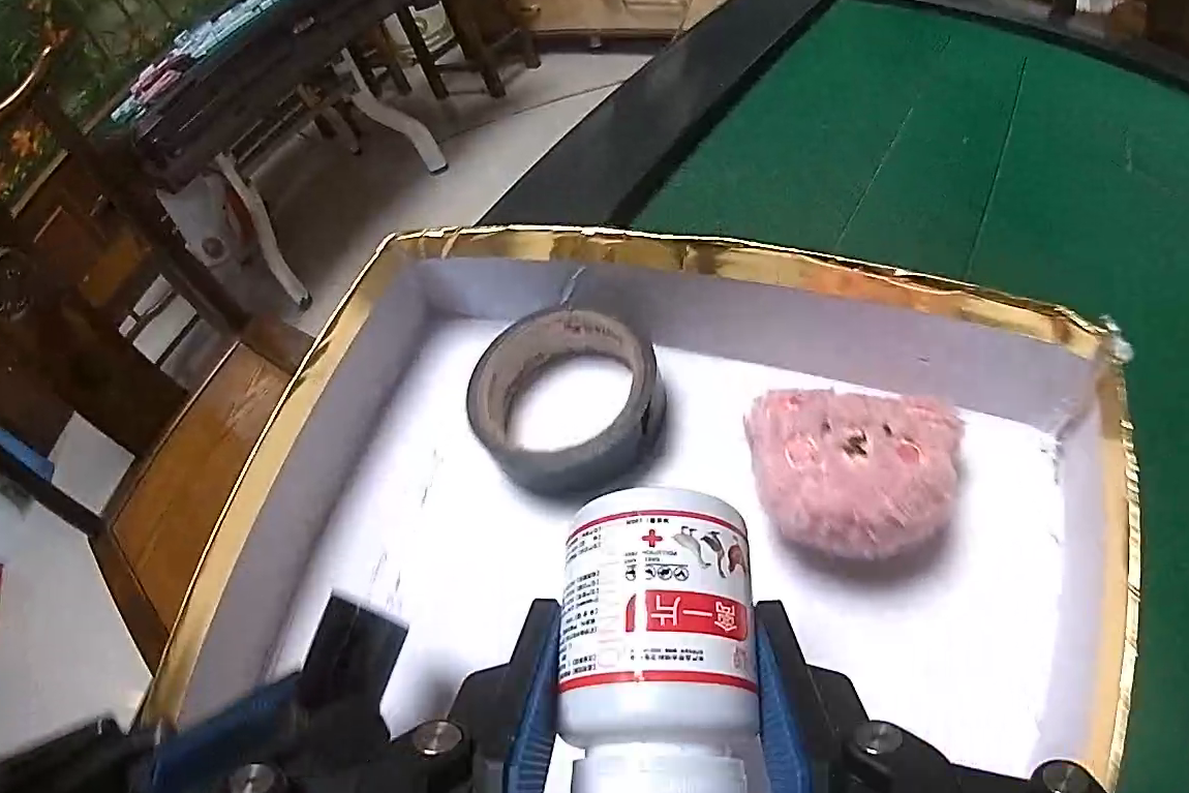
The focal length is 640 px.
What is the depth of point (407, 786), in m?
0.068
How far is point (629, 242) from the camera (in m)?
0.179
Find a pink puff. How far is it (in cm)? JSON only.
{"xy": [857, 476], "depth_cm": 14.1}
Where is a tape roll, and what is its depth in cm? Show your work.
Pixel: (563, 331)
Edge pixels: (494, 458), (644, 340)
Size in the image = √((644 − 494)² + (458 − 340)²) = 191 px
True size ≈ 5.4 cm
Depth = focal length × true size / size in the image = 640 × 5.4 / 191 = 18.1 cm
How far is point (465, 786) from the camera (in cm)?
7.3
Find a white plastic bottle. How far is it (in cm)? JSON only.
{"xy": [656, 677], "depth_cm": 9.3}
